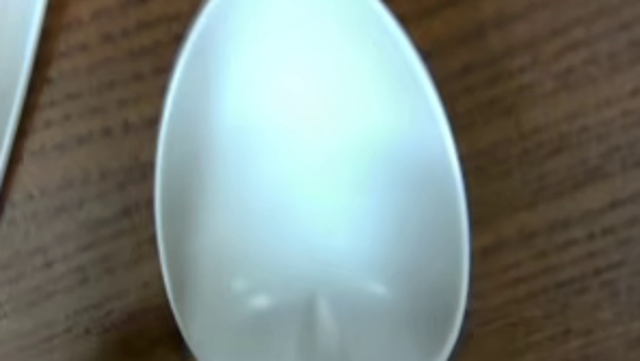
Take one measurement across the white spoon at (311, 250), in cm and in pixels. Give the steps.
Actual size ≈ 3.8 cm
Endpoints: (162, 270), (469, 231)
Apparent size = √((469 - 162)² + (270 - 231)²) = 309 px
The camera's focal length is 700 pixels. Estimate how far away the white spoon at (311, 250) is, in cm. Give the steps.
Distance from the camera = focal length · actual size / apparent size = 700 · 3.8 / 309 = 8.6 cm
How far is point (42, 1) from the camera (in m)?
0.096
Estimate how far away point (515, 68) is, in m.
0.088
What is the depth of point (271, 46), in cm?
8.2
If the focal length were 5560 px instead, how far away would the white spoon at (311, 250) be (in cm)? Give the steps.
Distance from the camera = focal length · actual size / apparent size = 5560 · 3.8 / 309 = 68.4 cm
